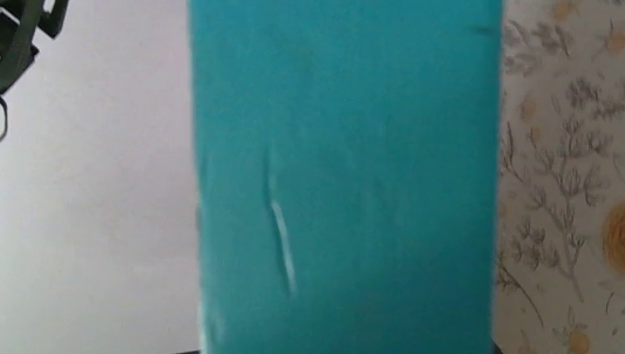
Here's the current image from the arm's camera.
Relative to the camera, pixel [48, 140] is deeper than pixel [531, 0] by 43.7 centimetres.
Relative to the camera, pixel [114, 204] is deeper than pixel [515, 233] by 49.1 centimetres.
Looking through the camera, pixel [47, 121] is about 74.2 centimetres away.
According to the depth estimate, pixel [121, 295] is 85.0 centimetres from the camera.
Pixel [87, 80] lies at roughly 74.3 centimetres from the camera.
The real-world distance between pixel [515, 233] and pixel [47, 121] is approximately 67.7 centimetres.
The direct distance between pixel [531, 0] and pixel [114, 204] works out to 68.6 centimetres.
